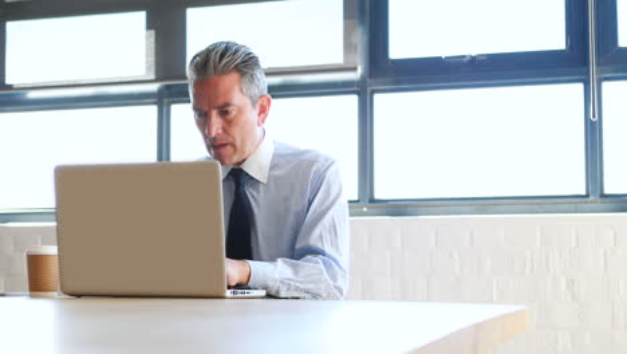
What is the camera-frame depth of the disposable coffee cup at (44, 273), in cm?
181.6
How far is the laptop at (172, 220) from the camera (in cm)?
141.2
